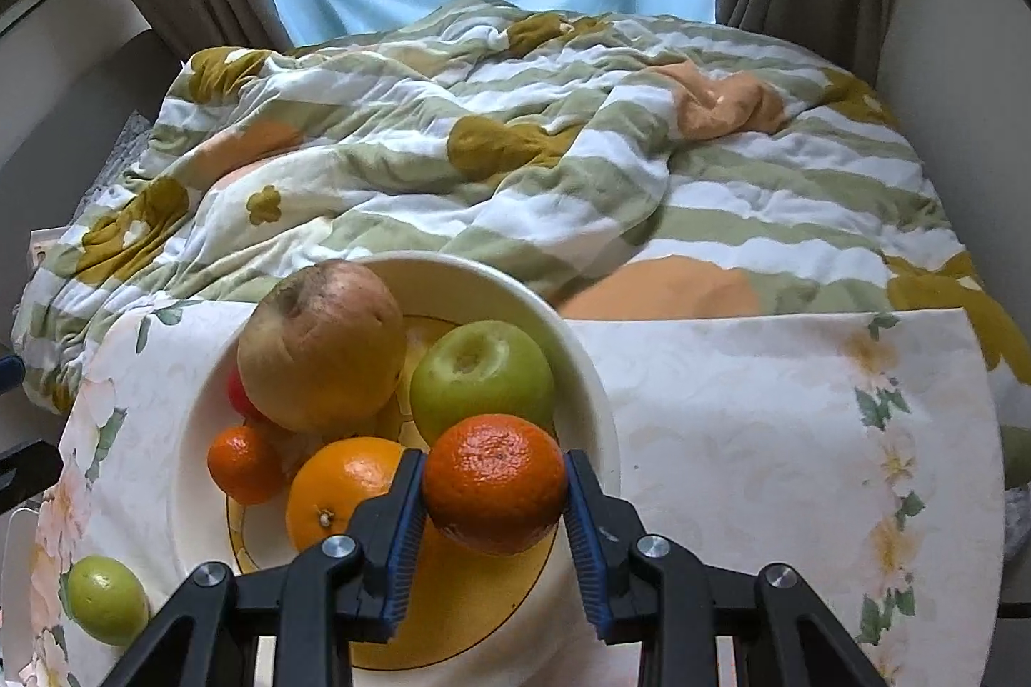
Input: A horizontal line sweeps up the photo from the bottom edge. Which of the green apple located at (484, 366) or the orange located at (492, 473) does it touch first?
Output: the orange
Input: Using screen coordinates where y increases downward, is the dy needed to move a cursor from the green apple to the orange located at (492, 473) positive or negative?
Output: positive
